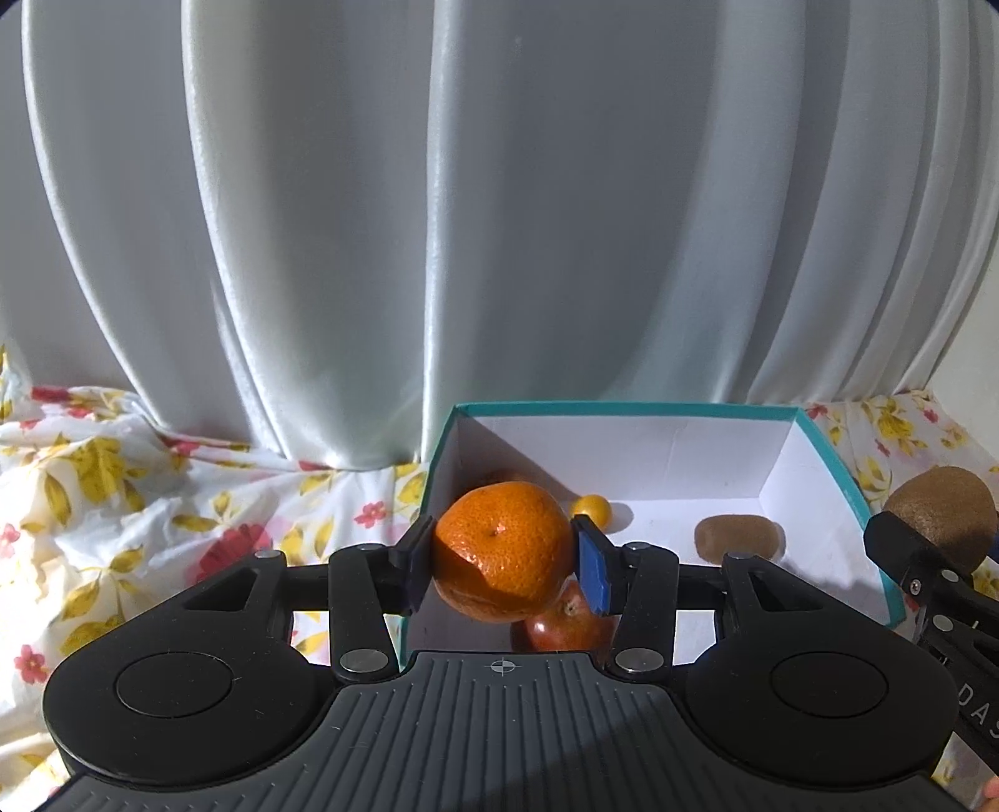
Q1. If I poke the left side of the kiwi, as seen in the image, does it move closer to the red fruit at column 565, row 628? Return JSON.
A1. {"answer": "no"}

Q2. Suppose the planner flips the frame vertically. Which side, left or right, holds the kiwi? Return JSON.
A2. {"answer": "right"}

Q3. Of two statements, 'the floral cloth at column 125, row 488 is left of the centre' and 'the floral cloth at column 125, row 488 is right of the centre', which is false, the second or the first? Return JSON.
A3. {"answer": "the second"}

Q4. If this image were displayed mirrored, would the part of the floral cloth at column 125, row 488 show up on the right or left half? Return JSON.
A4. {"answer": "right"}

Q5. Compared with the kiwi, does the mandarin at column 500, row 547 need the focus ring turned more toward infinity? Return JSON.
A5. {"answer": "no"}

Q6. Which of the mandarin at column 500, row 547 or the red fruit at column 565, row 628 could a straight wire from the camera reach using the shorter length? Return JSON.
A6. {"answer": "the mandarin"}

